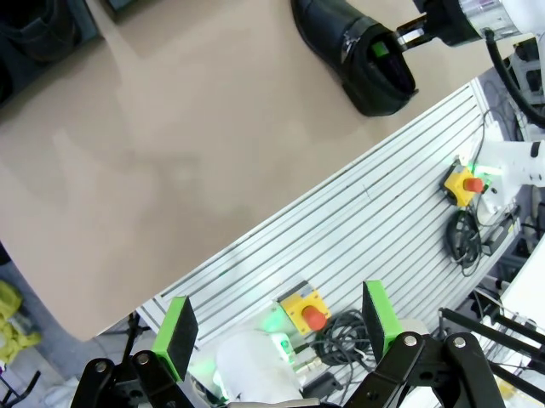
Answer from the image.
Q1. depth of pixel [66, 104]
I need it in millimeters.
A1. 341 mm

Q2. Depth difference? pixel [510, 224] vs. pixel [121, 28]. I need it in millimeters.
A2. 441 mm

Q3. depth of pixel [207, 67]
I need it in millimeters.
A3. 393 mm

Q4. So how far away from us is pixel [301, 97] in this picture, in millimeters?
A4. 438 mm

Q5. Determine whether pixel [530, 266] or pixel [361, 25] is closer to the camera.
A5. pixel [361, 25]

Q6. Give me the direct distance from pixel [510, 224] to pixel [66, 104]. I need it in millimeters.
A6. 1143 mm

Q7. distance pixel [301, 97] and pixel [207, 67]
I need it in millimeters.
A7. 143 mm

Q8. Please estimate how far pixel [361, 25] lies from pixel [121, 28]. I need it in millimeters.
A8. 334 mm

